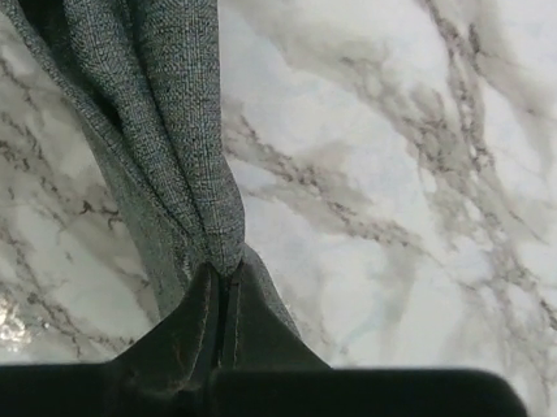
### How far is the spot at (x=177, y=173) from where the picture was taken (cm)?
13.8

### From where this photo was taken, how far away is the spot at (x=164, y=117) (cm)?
13.5

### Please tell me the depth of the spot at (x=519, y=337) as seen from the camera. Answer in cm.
28.1

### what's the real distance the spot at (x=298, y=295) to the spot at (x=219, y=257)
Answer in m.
0.109

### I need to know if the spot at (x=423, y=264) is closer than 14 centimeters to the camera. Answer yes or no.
No

